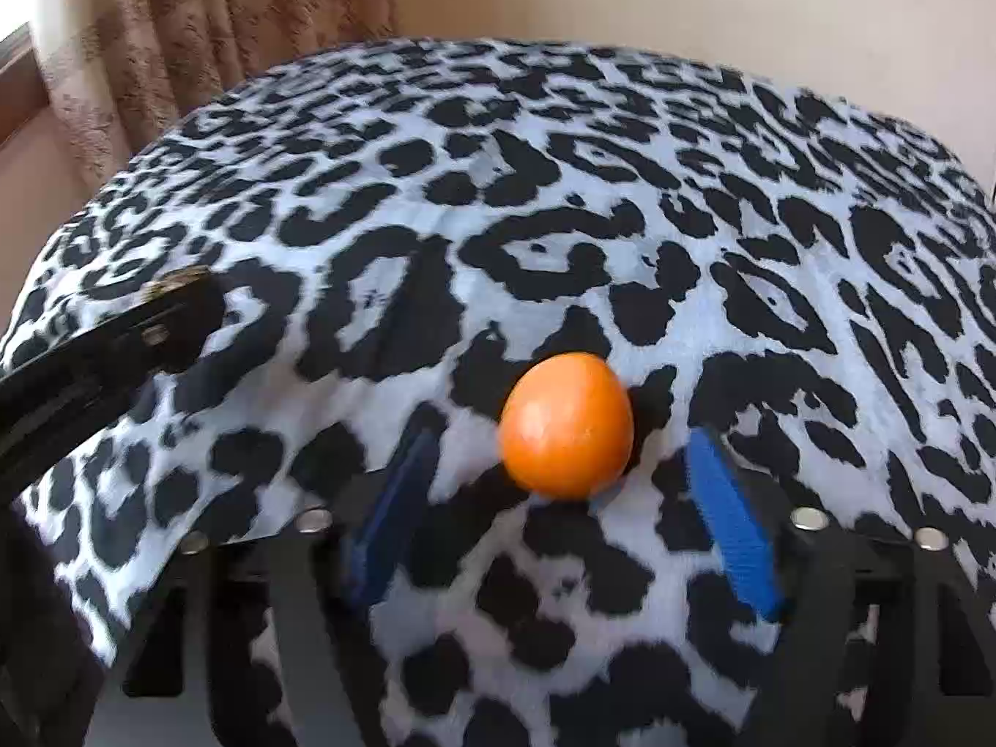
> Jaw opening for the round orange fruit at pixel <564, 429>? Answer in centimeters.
3.6
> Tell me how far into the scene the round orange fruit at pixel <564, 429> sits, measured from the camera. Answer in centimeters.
11.1
